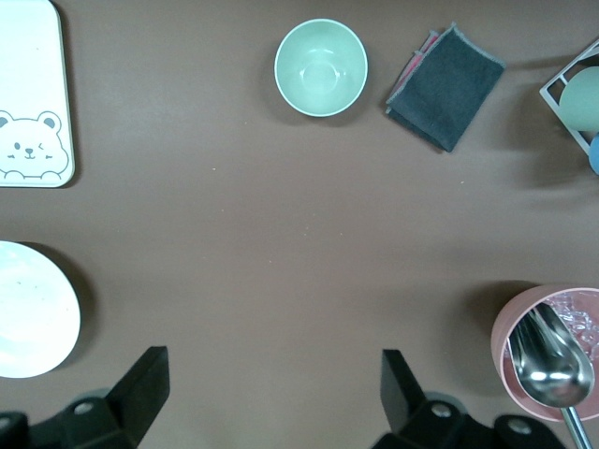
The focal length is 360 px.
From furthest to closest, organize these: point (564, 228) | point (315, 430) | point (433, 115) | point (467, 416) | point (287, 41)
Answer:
point (315, 430)
point (564, 228)
point (433, 115)
point (287, 41)
point (467, 416)

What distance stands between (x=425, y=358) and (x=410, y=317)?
0.076m

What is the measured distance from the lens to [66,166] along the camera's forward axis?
21.15 inches

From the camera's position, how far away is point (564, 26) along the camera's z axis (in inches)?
19.36

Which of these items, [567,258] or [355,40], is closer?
[355,40]

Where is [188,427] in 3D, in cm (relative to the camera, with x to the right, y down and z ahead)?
(-19.4, 34.4, 61.4)

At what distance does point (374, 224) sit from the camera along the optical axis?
54.6 centimetres

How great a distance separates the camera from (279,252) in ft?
1.825

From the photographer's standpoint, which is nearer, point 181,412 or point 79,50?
point 79,50

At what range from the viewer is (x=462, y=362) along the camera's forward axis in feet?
1.905

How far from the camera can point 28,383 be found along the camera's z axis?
60.7cm

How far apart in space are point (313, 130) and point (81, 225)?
0.384m

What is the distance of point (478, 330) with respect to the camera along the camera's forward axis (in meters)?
0.571

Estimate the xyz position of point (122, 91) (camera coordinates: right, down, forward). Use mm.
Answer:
(-261, -196, 521)

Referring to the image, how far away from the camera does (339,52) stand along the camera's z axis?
48.5 centimetres

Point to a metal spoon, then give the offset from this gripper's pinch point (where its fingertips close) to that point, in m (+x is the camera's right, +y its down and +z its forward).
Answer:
(552, 365), offset (0.365, 0.137, 0.343)

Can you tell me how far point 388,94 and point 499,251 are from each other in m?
0.289

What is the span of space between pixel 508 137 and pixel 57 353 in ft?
2.498
